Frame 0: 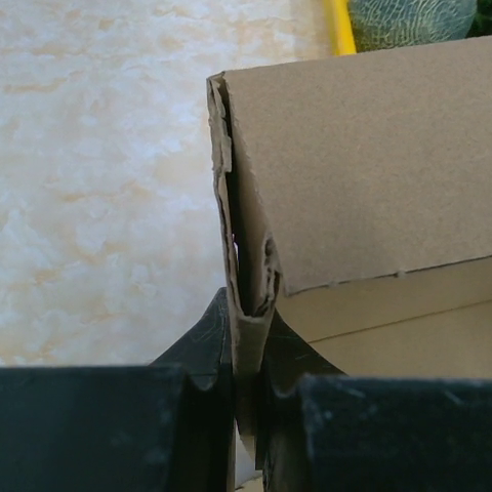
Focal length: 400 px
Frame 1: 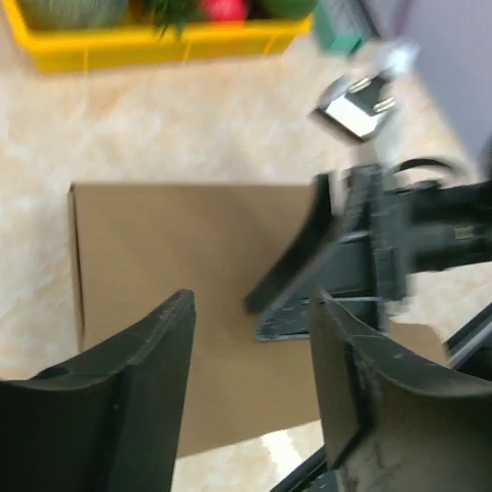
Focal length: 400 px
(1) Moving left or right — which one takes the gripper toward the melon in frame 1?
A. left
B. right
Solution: A.
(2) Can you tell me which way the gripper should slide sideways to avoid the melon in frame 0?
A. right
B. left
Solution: B.
